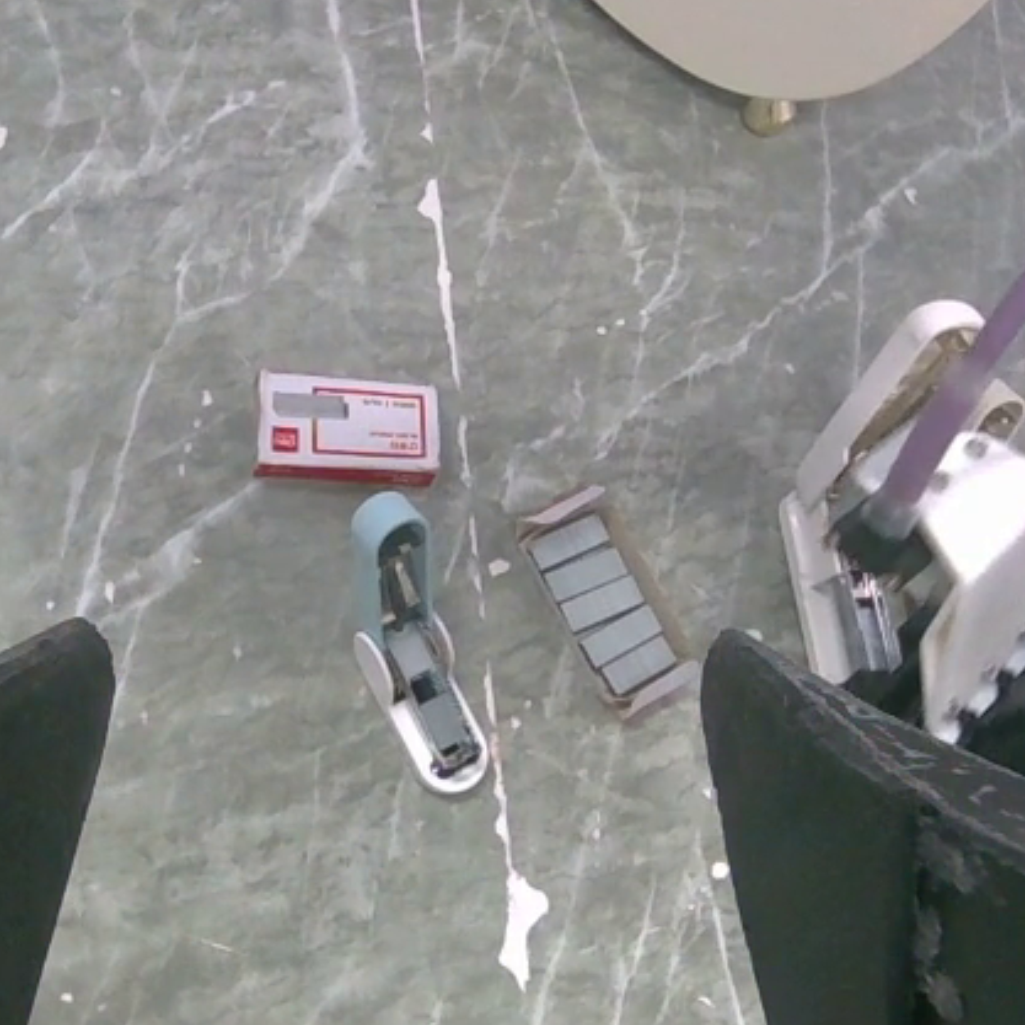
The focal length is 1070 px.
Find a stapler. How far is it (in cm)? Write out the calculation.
Position in the image: (399, 635)
Opposite edges: (356, 660), (449, 636)
Apparent size = √((449 - 356)² + (660 - 636)²) = 96 px
Physical size ≈ 3.5 cm
Distance from the camera = focal length × physical size / apparent size = 1070 × 3.5 / 96 = 39.0 cm
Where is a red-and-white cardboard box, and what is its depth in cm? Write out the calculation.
Position in the image: (350, 428)
Opposite edges: (258, 423), (437, 436)
Apparent size = √((437 - 258)² + (436 - 423)²) = 179 px
Physical size ≈ 6.7 cm
Distance from the camera = focal length × physical size / apparent size = 1070 × 6.7 / 179 = 40.1 cm
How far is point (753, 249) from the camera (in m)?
0.504
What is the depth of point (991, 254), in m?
0.550
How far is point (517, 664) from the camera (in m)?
0.404
